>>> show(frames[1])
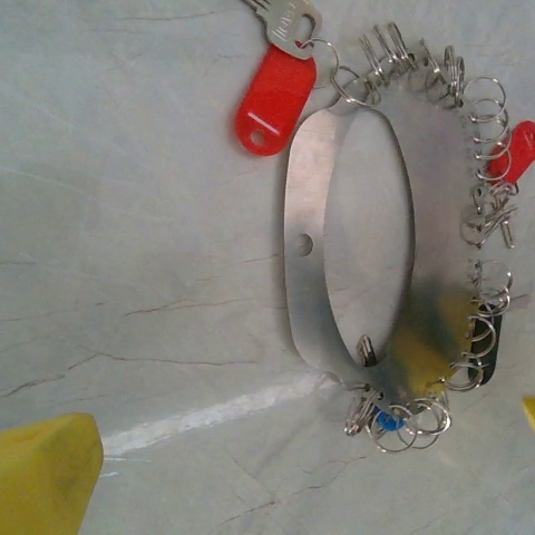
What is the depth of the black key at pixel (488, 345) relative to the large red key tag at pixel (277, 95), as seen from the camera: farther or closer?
Farther.
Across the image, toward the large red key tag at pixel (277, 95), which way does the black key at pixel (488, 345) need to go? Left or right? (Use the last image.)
Left.
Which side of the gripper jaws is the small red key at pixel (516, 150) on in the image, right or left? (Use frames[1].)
Right.
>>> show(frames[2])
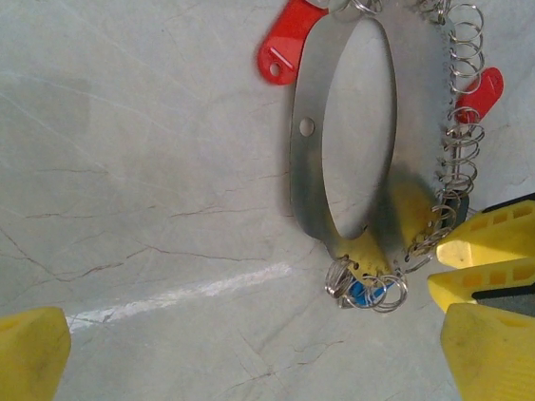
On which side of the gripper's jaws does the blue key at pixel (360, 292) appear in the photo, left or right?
Right.
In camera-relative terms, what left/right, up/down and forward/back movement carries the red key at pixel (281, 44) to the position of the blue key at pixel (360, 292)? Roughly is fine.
0.05 m to the right; 0.13 m down; 0.05 m forward.
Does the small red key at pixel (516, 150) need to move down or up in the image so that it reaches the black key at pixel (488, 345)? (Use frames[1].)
Down.
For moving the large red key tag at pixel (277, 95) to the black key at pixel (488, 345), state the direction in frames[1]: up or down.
Down.
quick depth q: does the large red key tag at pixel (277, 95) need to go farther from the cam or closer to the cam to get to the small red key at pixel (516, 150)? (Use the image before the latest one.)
Farther.
